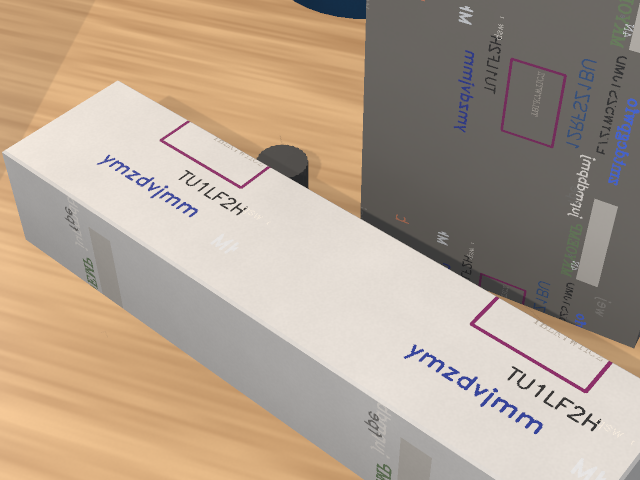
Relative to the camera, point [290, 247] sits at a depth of thirty centimetres.
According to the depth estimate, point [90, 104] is thirty-five centimetres from the camera.
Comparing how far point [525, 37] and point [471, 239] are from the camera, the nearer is point [525, 37].
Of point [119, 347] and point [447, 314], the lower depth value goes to point [447, 314].
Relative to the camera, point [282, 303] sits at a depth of twenty-nine centimetres.
